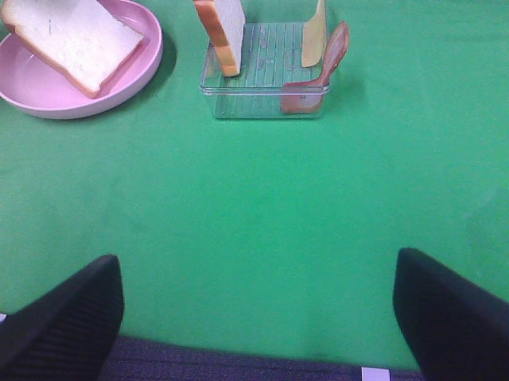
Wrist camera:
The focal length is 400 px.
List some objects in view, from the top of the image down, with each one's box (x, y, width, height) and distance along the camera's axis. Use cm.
pink plate: [0, 0, 162, 119], 48.2 cm
bread slice: [0, 0, 143, 98], 48.5 cm
bread slice: [194, 0, 52, 76], 42.6 cm
beige wooden utensil: [301, 0, 26, 67], 47.8 cm
red spoon: [281, 21, 69, 93], 40.3 cm
clear plastic basket: [200, 22, 128, 97], 48.5 cm

